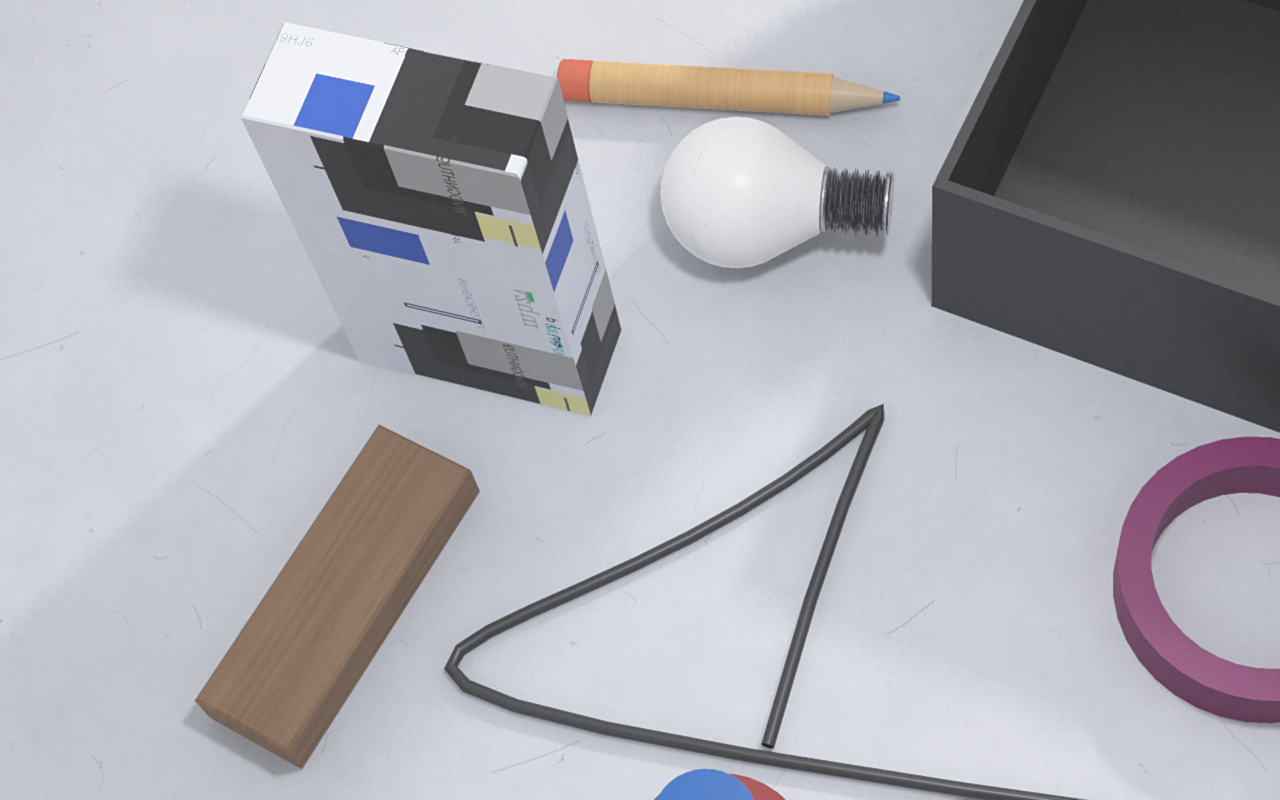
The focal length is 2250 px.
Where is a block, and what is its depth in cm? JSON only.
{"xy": [338, 596], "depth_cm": 81.8}
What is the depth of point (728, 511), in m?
0.835
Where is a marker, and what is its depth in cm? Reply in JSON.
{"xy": [713, 87], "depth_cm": 90.6}
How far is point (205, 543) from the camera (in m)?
0.858
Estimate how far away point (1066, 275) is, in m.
0.801
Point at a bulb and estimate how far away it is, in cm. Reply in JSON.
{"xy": [762, 194], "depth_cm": 84.0}
